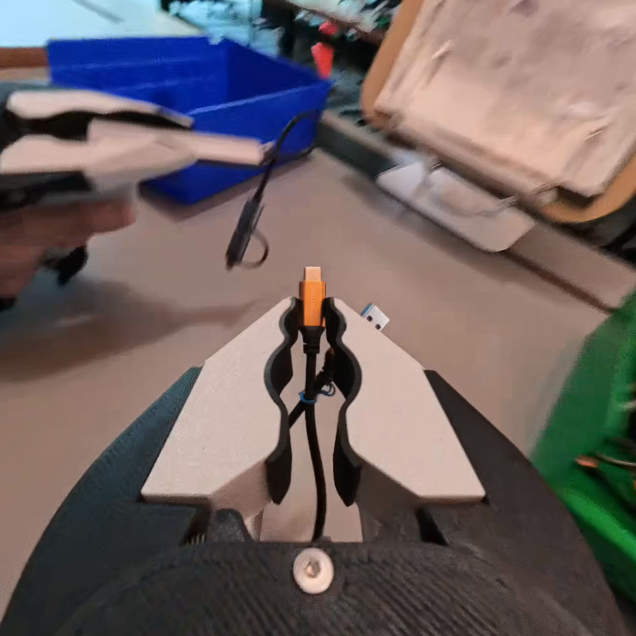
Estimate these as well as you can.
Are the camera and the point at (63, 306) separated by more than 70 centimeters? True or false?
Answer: False
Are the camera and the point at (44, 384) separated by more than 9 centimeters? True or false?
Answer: True
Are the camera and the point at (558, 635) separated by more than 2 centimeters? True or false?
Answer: True
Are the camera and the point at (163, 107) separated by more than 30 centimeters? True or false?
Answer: True
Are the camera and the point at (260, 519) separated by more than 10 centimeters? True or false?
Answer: True
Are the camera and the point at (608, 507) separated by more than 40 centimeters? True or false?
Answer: False
